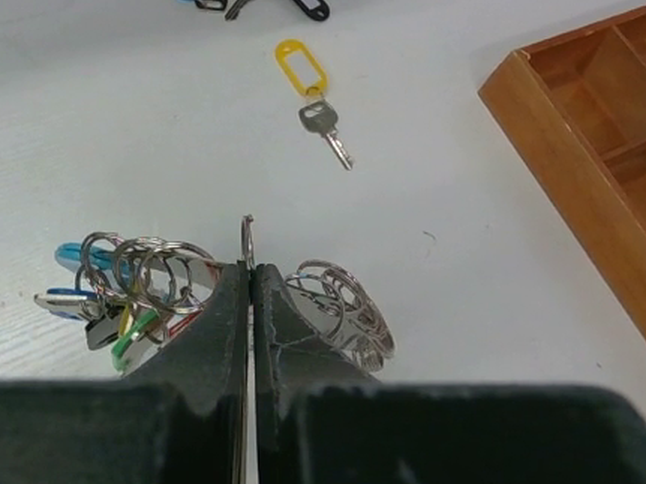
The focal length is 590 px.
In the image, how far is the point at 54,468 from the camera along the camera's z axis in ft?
0.099

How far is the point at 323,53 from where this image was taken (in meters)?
0.409

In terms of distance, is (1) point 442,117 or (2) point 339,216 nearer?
(2) point 339,216

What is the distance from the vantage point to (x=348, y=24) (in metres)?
0.424

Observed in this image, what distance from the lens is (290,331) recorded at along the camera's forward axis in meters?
0.098

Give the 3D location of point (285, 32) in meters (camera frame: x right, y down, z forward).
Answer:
(-0.027, -0.150, 0.408)

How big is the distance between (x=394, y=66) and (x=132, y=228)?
0.219 metres

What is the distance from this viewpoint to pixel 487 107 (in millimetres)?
426

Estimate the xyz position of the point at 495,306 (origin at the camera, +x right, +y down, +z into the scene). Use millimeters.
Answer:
(104, 39, 372)

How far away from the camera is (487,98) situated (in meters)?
0.422

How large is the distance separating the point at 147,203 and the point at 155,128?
0.171 feet

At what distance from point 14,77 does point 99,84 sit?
0.054 metres

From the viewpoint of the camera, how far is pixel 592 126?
43.9 centimetres

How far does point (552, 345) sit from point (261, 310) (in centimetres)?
30.5

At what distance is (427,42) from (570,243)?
6.84 inches

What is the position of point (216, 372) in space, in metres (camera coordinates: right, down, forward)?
(-0.015, 0.018, 0.081)

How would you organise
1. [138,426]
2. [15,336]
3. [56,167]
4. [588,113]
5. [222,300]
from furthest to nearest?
[588,113]
[56,167]
[15,336]
[222,300]
[138,426]

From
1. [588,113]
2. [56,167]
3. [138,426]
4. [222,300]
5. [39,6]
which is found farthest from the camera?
[588,113]

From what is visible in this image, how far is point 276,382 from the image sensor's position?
77 millimetres

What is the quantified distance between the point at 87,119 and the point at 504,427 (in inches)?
14.25

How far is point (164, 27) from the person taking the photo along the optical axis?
15.16 inches

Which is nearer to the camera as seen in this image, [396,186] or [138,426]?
[138,426]

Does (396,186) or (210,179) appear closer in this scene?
(210,179)
